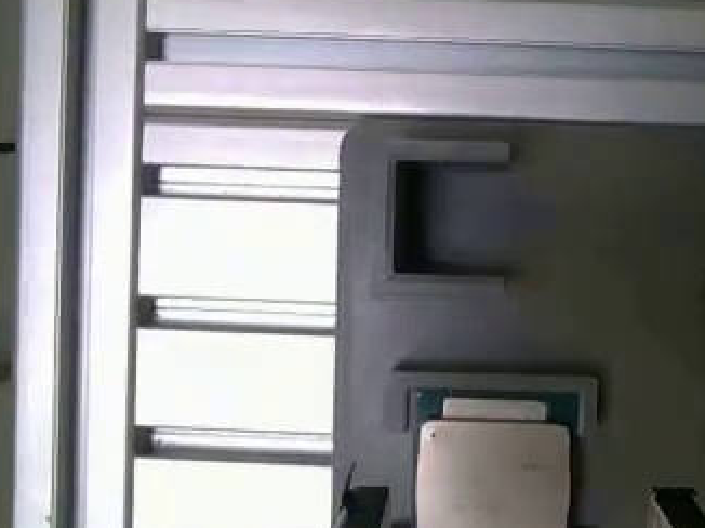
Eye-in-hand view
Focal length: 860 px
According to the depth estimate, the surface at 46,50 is 26.5 centimeters from the camera.
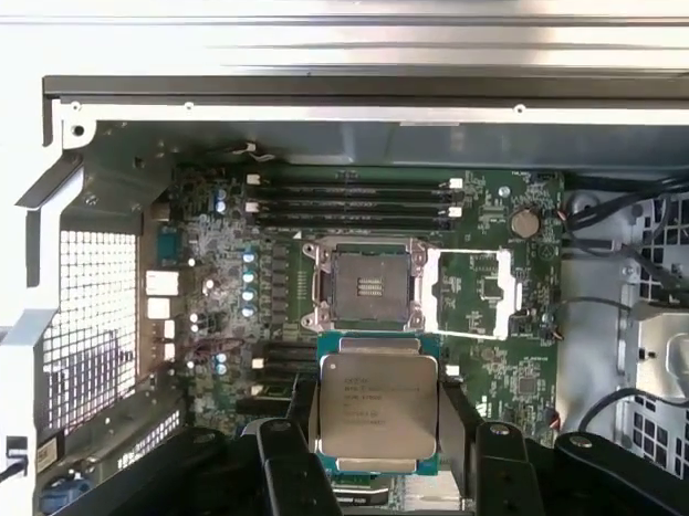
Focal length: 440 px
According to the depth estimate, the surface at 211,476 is 9.6 centimeters from the camera.
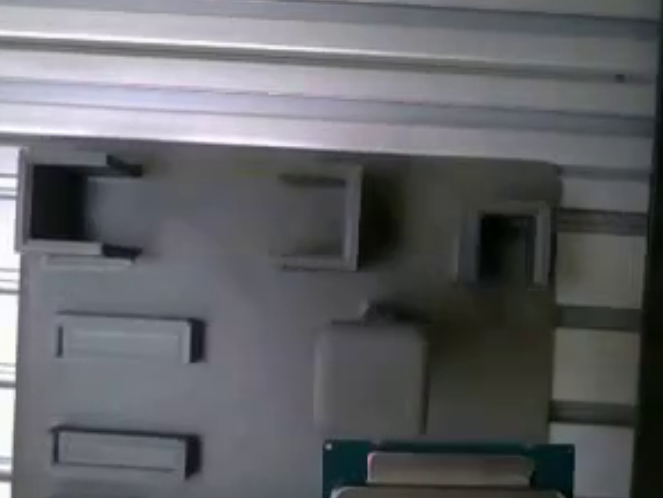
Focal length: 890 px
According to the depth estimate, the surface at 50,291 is 36.9 centimeters from the camera.
